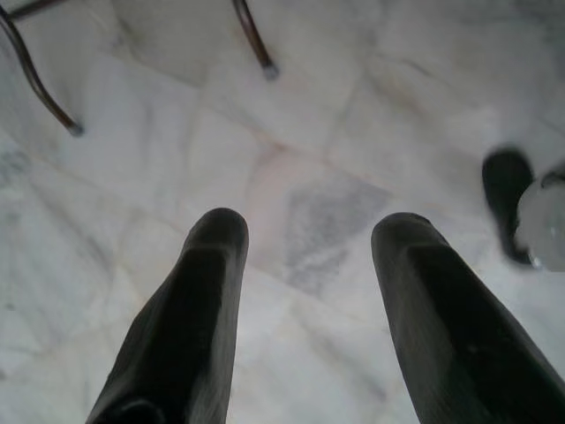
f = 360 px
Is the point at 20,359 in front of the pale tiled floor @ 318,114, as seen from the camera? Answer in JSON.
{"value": false}
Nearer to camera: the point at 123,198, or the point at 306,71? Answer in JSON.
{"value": "point at 306,71"}
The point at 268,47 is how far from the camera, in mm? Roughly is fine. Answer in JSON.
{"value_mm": 668}
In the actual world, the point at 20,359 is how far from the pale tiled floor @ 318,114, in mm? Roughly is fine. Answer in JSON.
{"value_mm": 1035}
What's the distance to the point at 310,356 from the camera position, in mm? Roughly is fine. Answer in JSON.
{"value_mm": 735}
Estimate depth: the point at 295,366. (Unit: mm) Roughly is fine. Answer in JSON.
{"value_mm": 750}
